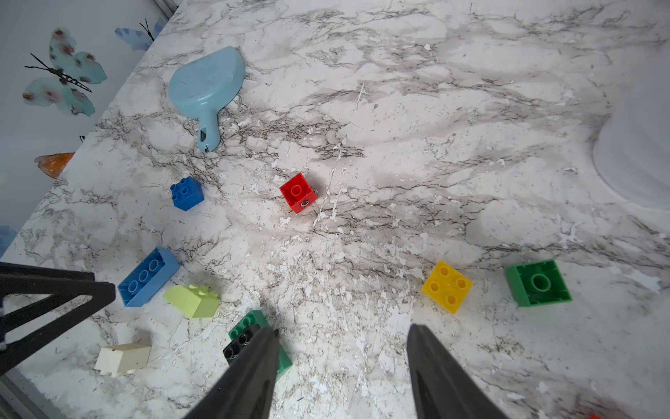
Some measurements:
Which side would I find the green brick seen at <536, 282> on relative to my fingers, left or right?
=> right
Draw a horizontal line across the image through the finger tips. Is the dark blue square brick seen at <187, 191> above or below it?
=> above
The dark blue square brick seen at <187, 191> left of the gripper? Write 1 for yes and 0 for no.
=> 1
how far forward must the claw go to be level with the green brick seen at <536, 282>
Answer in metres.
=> 0.092 m
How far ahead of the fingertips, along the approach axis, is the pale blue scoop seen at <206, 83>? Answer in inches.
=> 14.2 in
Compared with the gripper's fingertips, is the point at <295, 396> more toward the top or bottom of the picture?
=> bottom
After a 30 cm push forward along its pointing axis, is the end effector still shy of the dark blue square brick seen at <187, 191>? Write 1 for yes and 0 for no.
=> 0
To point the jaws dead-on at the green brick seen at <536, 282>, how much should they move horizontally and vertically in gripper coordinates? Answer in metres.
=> right 0.169 m; down 0.055 m
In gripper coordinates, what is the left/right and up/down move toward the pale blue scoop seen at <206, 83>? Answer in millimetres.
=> left 217 mm; up 87 mm
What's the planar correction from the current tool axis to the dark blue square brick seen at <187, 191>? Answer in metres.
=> left 0.202 m; down 0.032 m
